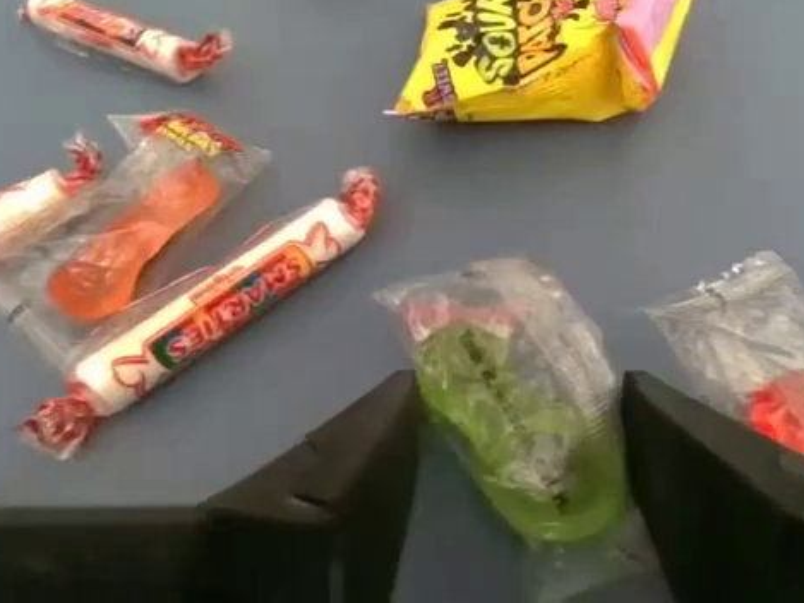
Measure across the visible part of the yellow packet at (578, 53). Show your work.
Actual size ≈ 6.5 cm
Opposite edges: (419, 53), (672, 53)
Size in pixels = 672 − 419 = 253 px
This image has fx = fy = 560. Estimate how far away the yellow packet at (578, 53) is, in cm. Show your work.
Distance = focal length × actual size ÷ size in pixels = 560 × 6.5 ÷ 253 = 14.4 cm
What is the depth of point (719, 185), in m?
0.135
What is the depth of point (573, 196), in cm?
13.4
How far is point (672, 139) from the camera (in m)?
0.143
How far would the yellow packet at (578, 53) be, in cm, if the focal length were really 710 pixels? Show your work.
Distance = focal length × actual size ÷ size in pixels = 710 × 6.5 ÷ 253 = 18.2 cm
